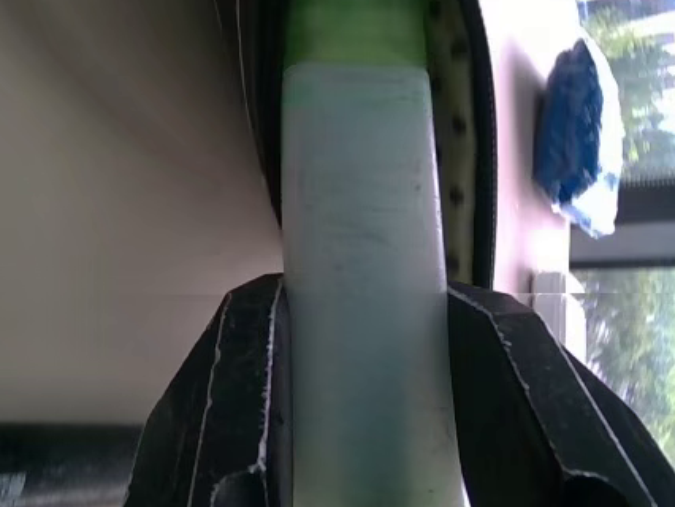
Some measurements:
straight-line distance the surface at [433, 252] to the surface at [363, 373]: 21 mm
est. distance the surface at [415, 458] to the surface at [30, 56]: 104 mm
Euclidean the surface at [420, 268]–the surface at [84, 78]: 87 mm
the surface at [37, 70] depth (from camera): 122 mm
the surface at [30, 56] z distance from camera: 120 mm
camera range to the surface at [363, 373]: 87 mm
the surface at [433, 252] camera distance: 94 mm
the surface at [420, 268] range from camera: 92 mm
